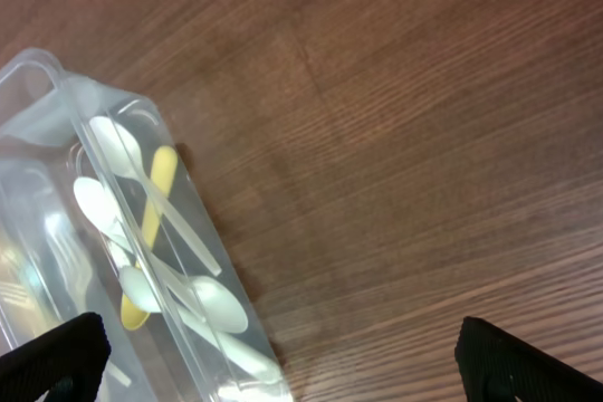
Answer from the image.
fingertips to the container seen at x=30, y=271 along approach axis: 23.1 cm
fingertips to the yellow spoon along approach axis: 16.6 cm
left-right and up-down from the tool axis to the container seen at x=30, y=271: left by 25.9 cm, then down by 14.9 cm
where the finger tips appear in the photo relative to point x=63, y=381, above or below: above
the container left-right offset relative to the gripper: left by 25.9 cm
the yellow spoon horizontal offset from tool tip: left by 12.6 cm
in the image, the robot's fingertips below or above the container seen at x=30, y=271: below
